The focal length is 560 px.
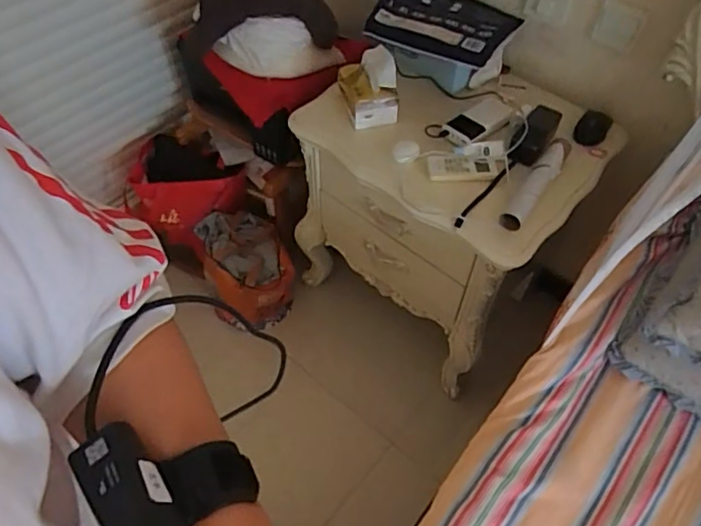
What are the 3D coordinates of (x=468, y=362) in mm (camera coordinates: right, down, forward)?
(267, 226, 1260)

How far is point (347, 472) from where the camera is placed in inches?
55.16

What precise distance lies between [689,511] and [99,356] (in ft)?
2.737

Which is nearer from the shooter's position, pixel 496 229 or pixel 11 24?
pixel 496 229

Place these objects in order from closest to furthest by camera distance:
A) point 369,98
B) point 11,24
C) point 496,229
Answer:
point 496,229, point 369,98, point 11,24

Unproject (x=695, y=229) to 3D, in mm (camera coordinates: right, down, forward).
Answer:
(630, -62, 1016)

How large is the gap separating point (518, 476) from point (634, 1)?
3.033 ft

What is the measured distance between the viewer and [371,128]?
1.141 metres

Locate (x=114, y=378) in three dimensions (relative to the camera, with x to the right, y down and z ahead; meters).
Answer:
(-0.135, 0.067, 0.320)

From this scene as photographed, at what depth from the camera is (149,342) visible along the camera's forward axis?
33.8 cm

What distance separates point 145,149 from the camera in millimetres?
1557

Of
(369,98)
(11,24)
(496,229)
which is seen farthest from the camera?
(11,24)

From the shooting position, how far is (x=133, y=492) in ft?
0.856

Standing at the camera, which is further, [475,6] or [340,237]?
[340,237]

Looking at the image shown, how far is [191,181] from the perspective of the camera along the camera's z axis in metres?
1.445

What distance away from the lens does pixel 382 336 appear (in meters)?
1.529

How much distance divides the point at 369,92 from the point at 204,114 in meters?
0.548

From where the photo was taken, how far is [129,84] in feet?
4.794

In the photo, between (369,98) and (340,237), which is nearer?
(369,98)

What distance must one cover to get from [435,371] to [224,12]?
1013 millimetres

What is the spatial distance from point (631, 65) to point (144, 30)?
44.71 inches

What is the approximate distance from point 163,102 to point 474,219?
935mm

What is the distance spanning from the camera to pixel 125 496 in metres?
0.259
